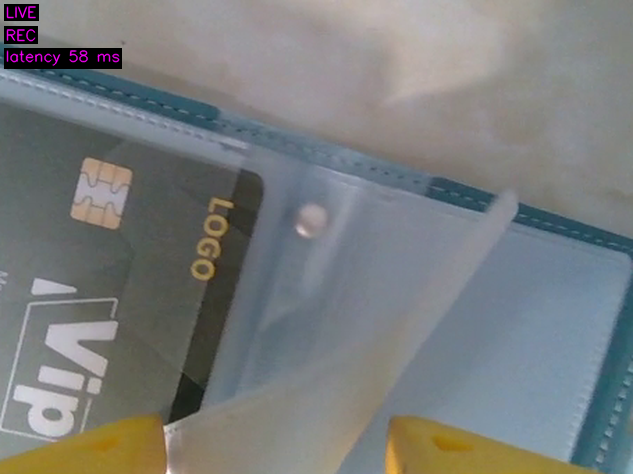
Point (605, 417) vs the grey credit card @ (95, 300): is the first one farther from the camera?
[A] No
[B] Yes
[B]
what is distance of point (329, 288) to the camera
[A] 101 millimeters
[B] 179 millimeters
[A]
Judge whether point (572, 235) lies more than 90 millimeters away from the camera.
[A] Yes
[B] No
[A]
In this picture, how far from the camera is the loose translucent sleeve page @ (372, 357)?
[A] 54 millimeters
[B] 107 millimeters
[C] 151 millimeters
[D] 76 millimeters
[B]
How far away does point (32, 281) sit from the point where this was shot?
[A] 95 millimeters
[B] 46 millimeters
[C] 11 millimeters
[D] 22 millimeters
[A]
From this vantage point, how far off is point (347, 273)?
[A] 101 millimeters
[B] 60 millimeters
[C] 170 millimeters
[A]
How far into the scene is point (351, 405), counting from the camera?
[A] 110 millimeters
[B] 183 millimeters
[A]
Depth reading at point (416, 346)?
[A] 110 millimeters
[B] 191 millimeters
[A]
